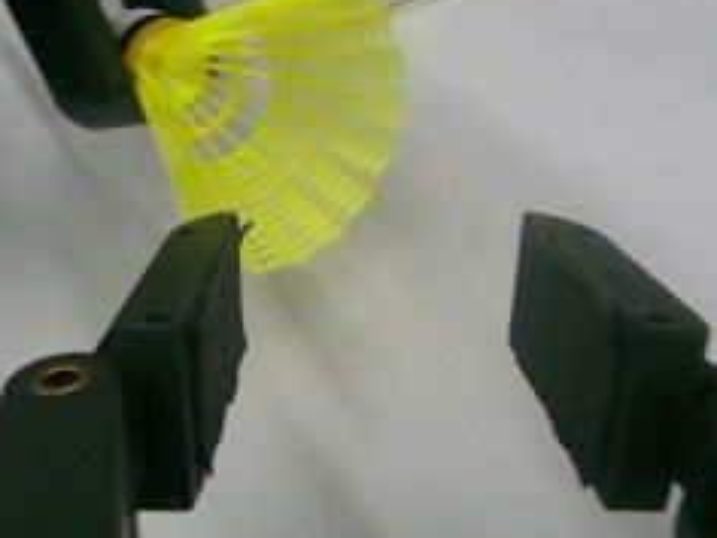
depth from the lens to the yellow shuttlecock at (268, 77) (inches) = 6.7
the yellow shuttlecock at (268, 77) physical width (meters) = 0.060
